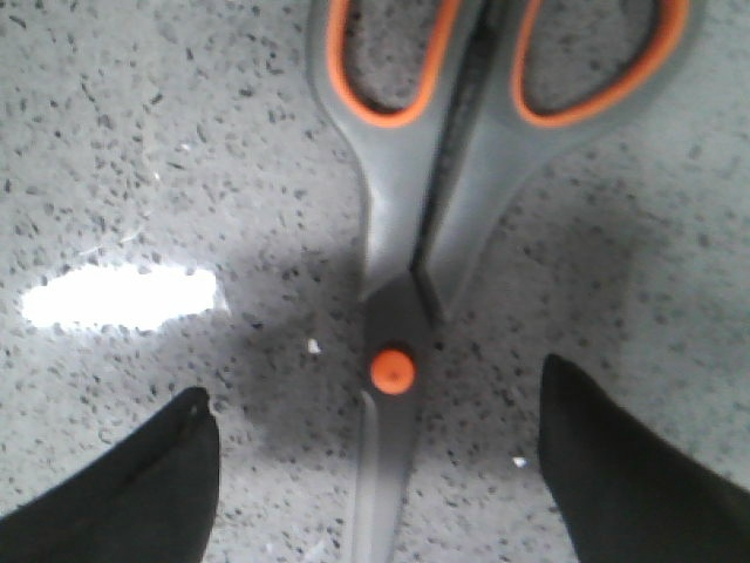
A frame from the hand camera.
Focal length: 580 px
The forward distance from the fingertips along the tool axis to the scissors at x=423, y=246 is 28 millimetres.
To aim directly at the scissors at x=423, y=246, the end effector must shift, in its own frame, up.
